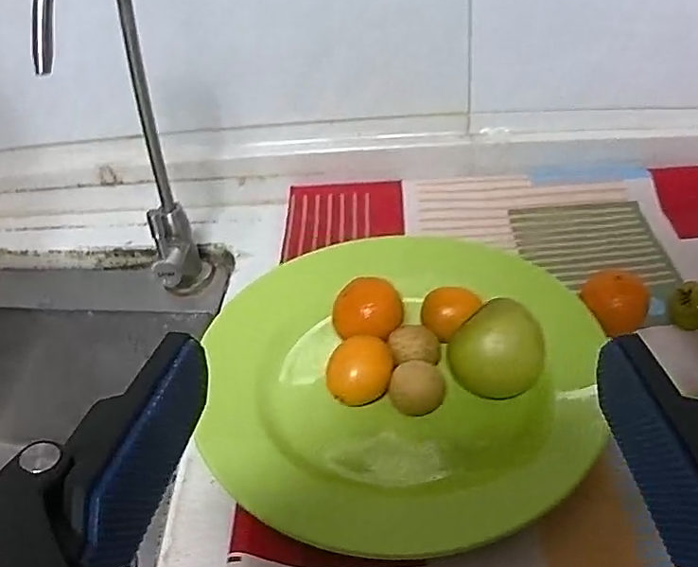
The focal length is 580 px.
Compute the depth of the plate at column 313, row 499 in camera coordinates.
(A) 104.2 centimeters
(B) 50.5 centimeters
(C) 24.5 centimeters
C
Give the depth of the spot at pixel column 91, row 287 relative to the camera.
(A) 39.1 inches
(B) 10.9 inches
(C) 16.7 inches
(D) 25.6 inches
C
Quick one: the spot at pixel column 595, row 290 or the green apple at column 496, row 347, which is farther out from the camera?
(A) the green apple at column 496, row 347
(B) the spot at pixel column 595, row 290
B
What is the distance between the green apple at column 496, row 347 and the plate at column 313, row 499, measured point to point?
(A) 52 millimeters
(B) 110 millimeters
B
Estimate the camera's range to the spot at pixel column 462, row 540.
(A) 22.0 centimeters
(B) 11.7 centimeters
A
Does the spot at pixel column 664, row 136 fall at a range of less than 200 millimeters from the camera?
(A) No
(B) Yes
A
